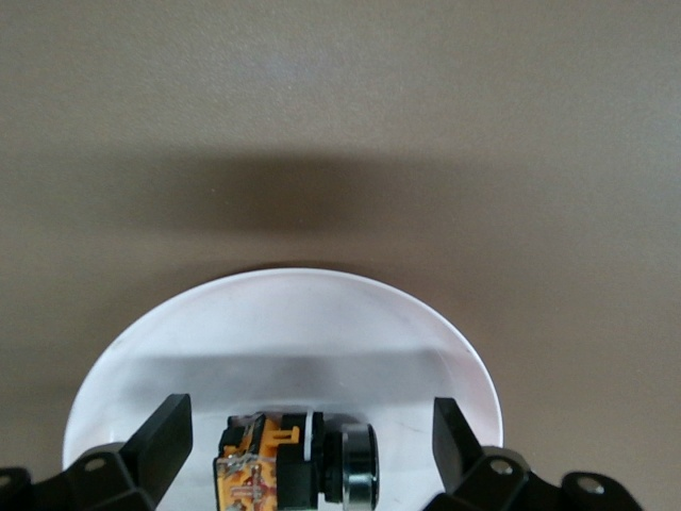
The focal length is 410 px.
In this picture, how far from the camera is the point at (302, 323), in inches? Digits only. 6.9
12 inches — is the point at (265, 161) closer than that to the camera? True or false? True
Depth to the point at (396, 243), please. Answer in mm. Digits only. 173
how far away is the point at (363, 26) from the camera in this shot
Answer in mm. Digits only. 149
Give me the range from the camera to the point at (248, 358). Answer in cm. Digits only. 17.9
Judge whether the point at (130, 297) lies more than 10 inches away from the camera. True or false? False
